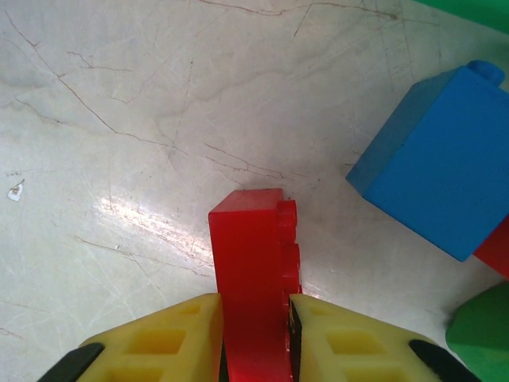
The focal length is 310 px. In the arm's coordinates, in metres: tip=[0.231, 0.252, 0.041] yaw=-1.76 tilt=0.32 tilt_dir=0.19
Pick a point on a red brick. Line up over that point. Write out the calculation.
Red brick: at (253, 270)
Spot straight below the gripper: (255, 309)
Error right in the picture ≈ 0.000 m
Error up in the picture ≈ 0.014 m
Picture right, in the arm's axes = (cos(yaw), sin(yaw)) = (cos(-1.76), sin(-1.76)) = (-0.188, -0.982)
Picture up, in the arm's axes = (-sin(yaw), cos(yaw)) = (0.982, -0.188)
Move = error right · picture right + error up · picture up = 0.000 · (-0.188, -0.982) + 0.014 · (0.982, -0.188) = (0.014, -0.003) m
New position = tip + move = (0.231, 0.252) + (0.014, -0.003) = (0.245, 0.249) m
Length of the move = √(0.014² + (-0.003)²) = 0.014 m
Already lined up (within 0.02 m)? 0.014 < 0.02, so yes
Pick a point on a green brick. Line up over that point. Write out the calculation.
Green brick: at (481, 327)
Spot straight below the gripper: (255, 309)
Error right in the picture ≈ 0.072 m
Error up in the picture ≈ -0.012 m
Picture right, in the arm's axes = (cos(yaw), sin(yaw)) = (cos(-1.76), sin(-1.76)) = (-0.188, -0.982)
Picture up, in the arm's axes = (-sin(yaw), cos(yaw)) = (0.982, -0.188)
Move = error right · picture right + error up · picture up = 0.072 · (-0.188, -0.982) + (-0.012) · (0.982, -0.188) = (-0.025, -0.068) m
New position = tip + move = (0.231, 0.252) + (-0.025, -0.068) = (0.206, 0.184) m
Length of the move = √((-0.025)² + (-0.068)²) = 0.072 m
Already lined up (within 0.02 m)? 0.072 ≥ 0.02, so no
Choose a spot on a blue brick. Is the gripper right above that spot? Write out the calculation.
Blue brick: at (433, 167)
Spot straight below the gripper: (255, 309)
Error right in the picture ≈ 0.046 m
Error up in the picture ≈ 0.042 m
Picture right, in the arm's axes = (cos(yaw), sin(yaw)) = (cos(-1.76), sin(-1.76)) = (-0.188, -0.982)
Picture up, in the arm's axes = (-sin(yaw), cos(yaw)) = (0.982, -0.188)
Move = error right · picture right + error up · picture up = 0.046 · (-0.188, -0.982) + 0.042 · (0.982, -0.188) = (0.033, -0.053) m
New position = tip + move = (0.231, 0.252) + (0.033, -0.053) = (0.264, 0.199) m
Length of the move = √(0.033² + (-0.053)²) = 0.062 m
Lined up (within 0.02 m)? 0.062 ≥ 0.02, so no
